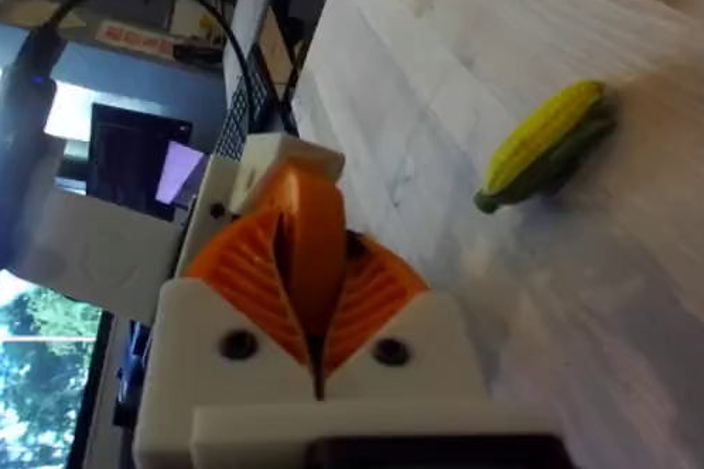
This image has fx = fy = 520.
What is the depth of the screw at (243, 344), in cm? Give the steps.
Physical size: about 1.0 cm
Edge pixels: (219, 344), (257, 344)
Size in pixels = 257 - 219 = 38 px
Depth = focal length * physical size / size in pixels = 520 * 1.0 / 38 = 13.7 cm
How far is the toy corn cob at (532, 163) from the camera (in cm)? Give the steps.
Physical size: about 9.0 cm
Edge pixels: (485, 211), (604, 92)
Size in pixels = sqrt((604 - 485)^2 + (211 - 92)^2) = 168 px
Depth = focal length * physical size / size in pixels = 520 * 9.0 / 168 = 27.9 cm
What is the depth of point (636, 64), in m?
0.26
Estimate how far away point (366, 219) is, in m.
0.52
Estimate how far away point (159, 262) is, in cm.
28.0
